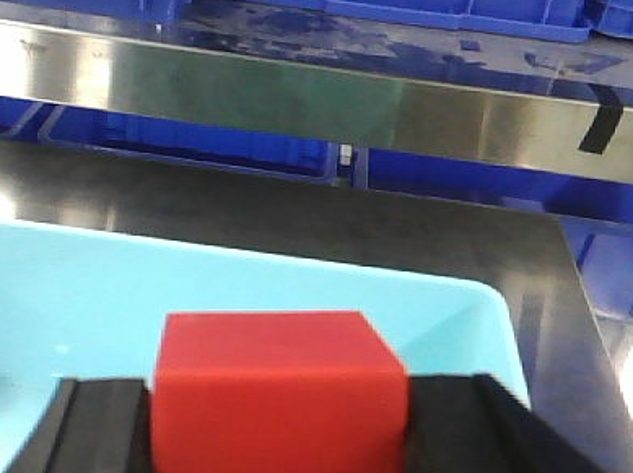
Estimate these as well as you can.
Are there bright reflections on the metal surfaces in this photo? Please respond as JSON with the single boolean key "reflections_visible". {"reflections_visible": true}
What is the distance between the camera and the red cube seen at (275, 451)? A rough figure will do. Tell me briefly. The depth of the red cube seen at (275, 451) is 10 centimeters.
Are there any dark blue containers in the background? Yes, dark blue containers are visible in the background.
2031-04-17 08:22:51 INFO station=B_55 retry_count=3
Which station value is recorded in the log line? B_55
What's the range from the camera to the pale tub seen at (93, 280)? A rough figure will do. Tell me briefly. The z-distance from the camera to the pale tub seen at (93, 280) is 38 centimeters.
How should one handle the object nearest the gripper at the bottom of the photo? One should keep the red block steady between the dark jaws and move it slowly so that it does not slip or strike the rim of the tray.
